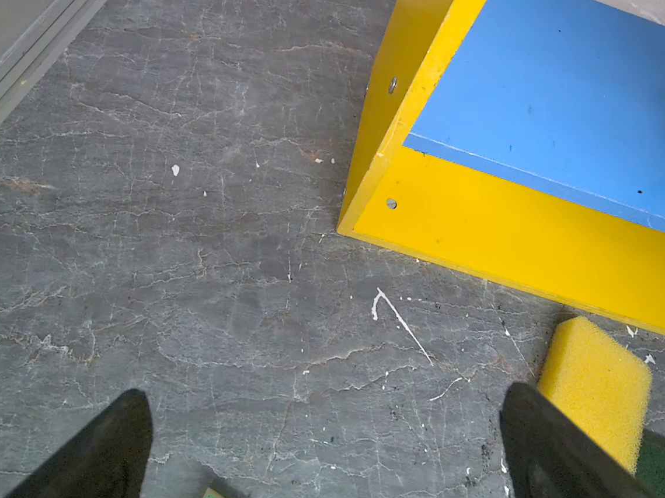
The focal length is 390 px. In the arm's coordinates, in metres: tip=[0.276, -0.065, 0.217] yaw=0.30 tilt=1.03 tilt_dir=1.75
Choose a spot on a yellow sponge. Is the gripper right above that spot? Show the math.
Yellow sponge: pixel (595, 380)
Going straight down, the gripper lands at: (263, 441)
Error right in the image: about 0.253 m
Error up in the image: about 0.037 m
Image right, in the arm's axes = (cos(yaw), sin(yaw)) = (cos(0.30), sin(0.30)) = (0.955, 0.296)
Image up, in the arm's axes = (-sin(yaw), cos(yaw)) = (-0.296, 0.955)
Move = error right * image right + error up * image up = 0.253 * (0.955, 0.296) + 0.037 * (-0.296, 0.955) = (0.231, 0.110) m
Target = tip + move = (0.276, -0.065) + (0.231, 0.110) = (0.507, 0.045) m
Length of the move = sqrt(0.231^2 + 0.110^2) = 0.256 m
Lined up (within 0.02 m)? 0.256 >= 0.02, so no
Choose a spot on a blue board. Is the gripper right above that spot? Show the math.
Blue board: pixel (552, 108)
Going straight down, the gripper lands at: (263, 441)
Error right in the image: about 0.166 m
Error up in the image: about 0.175 m
Image right, in the arm's axes = (cos(yaw), sin(yaw)) = (cos(0.30), sin(0.30)) = (0.955, 0.296)
Image up, in the arm's axes = (-sin(yaw), cos(yaw)) = (-0.296, 0.955)
Move = error right * image right + error up * image up = 0.166 * (0.955, 0.296) + 0.175 * (-0.296, 0.955) = (0.107, 0.216) m
Target = tip + move = (0.276, -0.065) + (0.107, 0.216) = (0.383, 0.151) m
Length of the move = sqrt(0.107^2 + 0.216^2) = 0.241 m
Lined up (within 0.02 m)? 0.241 >= 0.02, so no
